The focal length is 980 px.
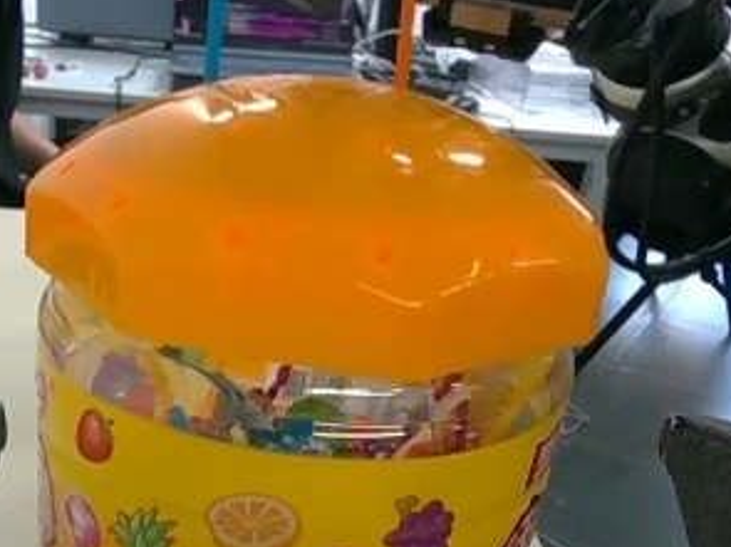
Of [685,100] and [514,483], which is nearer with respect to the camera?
[514,483]

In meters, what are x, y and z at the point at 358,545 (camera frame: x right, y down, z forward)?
(-0.001, 0.048, 0.169)

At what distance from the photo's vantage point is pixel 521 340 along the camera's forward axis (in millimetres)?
170

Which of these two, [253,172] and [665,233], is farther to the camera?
[665,233]

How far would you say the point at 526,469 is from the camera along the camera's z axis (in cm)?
18.7

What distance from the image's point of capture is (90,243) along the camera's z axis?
0.554ft

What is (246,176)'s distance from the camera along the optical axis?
0.167 meters

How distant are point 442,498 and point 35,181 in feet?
0.323

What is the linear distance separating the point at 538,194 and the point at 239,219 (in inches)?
2.30

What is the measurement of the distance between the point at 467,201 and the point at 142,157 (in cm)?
5.8

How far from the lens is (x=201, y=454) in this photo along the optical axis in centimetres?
16.4

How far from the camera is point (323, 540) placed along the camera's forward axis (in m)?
0.167

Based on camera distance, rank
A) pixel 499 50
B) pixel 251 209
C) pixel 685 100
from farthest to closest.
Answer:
pixel 685 100
pixel 499 50
pixel 251 209

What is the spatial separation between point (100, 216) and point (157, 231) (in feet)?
0.048

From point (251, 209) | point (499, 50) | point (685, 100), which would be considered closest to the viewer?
point (251, 209)

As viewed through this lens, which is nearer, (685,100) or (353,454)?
(353,454)

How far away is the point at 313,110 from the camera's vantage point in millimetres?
192

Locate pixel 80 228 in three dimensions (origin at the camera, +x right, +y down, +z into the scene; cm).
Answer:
(-5.1, -0.8, 17.2)

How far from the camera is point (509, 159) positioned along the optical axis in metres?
0.194

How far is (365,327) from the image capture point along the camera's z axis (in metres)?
0.154

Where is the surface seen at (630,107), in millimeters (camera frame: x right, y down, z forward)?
(118, -74, 466)

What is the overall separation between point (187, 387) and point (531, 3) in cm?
20.2

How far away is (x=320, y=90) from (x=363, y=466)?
0.268 feet
